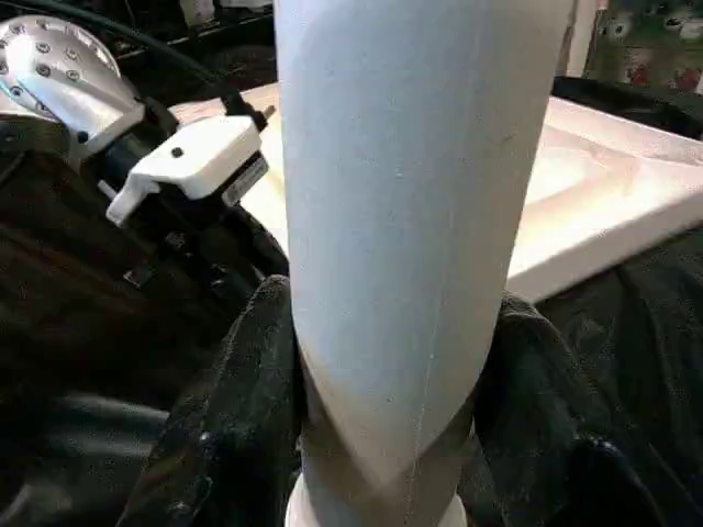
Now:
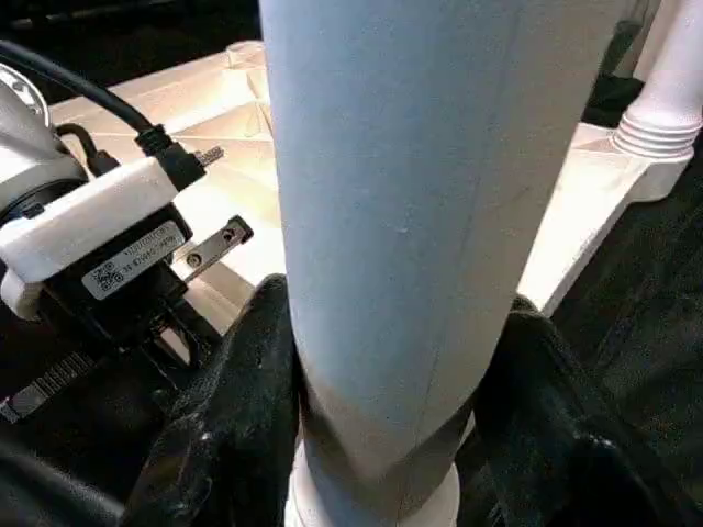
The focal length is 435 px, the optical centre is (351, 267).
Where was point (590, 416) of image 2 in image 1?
on the gripper
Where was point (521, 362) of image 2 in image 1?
on the gripper
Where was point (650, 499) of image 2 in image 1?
on the gripper
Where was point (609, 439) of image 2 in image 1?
on the gripper
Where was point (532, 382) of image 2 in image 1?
on the gripper
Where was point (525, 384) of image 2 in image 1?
on the gripper
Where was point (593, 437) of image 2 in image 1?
on the gripper
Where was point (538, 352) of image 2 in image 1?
on the gripper
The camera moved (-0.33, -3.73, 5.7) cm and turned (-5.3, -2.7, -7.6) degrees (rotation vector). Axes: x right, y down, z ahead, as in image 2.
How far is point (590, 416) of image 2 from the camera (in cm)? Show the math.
Same point in image 1: it moves with the camera, so can't triangulate
Estimated depth: about 5.7 cm
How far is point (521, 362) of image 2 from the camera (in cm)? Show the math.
Same point in image 1: it moves with the camera, so can't triangulate
Estimated depth: about 6.9 cm
